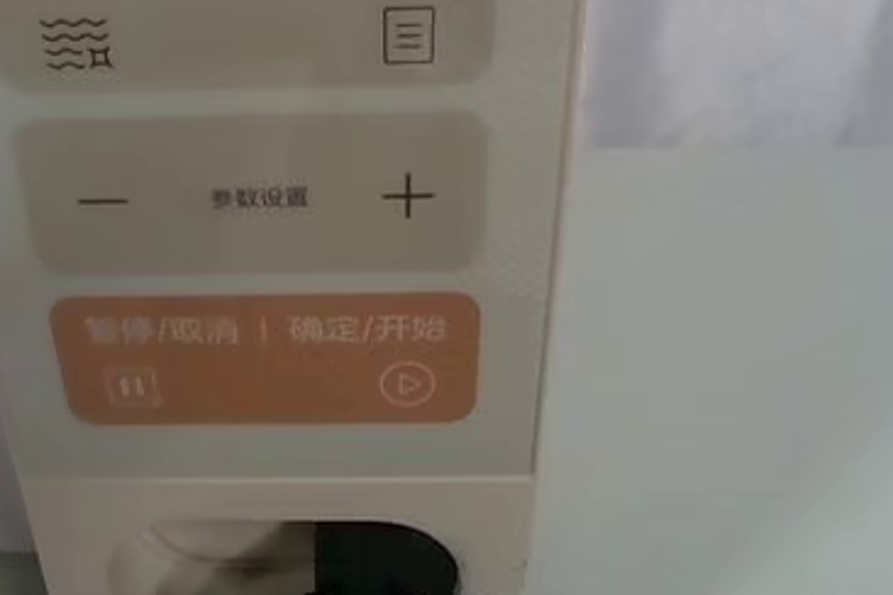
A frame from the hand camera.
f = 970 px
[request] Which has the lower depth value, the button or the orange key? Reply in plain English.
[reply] Comparing how far the button and the orange key are from the camera, the nearer is the orange key.
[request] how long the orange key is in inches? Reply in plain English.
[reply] The maximum extent of the orange key is roughly 2.3 inches.
